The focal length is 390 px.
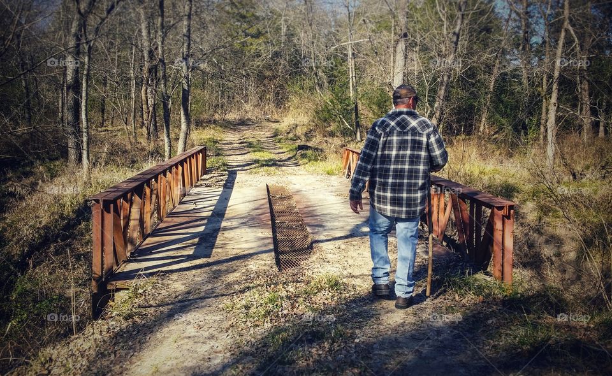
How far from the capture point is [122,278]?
13.6 ft

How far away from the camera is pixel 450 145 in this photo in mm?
13156

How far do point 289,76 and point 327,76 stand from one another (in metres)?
9.56

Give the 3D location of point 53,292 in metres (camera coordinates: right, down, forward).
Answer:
(-3.05, 1.26, 4.65)

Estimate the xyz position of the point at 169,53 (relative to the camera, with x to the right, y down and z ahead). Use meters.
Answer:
(-4.40, -4.35, 12.46)

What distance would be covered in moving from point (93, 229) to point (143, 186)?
4.45 feet

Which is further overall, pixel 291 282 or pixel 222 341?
pixel 291 282

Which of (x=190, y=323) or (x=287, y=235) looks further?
(x=287, y=235)

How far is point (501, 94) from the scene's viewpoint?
13828 millimetres

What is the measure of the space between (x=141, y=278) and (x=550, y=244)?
631 centimetres

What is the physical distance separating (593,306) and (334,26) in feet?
67.0

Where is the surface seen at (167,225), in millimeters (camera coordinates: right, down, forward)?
(-2245, 614, 6246)

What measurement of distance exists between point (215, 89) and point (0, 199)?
1788 centimetres

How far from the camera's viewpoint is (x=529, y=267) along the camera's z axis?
19.4 ft

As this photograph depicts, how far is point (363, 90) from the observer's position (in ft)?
49.1

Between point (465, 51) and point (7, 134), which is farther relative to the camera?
point (465, 51)

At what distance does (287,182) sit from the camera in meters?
10.7

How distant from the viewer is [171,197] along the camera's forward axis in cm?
690

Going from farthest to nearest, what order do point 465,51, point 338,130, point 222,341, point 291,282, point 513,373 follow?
point 338,130 → point 465,51 → point 291,282 → point 222,341 → point 513,373

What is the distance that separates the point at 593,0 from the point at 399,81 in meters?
4.24

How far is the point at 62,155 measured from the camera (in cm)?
1488

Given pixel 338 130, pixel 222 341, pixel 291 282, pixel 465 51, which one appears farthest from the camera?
pixel 338 130

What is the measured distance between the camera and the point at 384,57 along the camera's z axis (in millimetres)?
12578
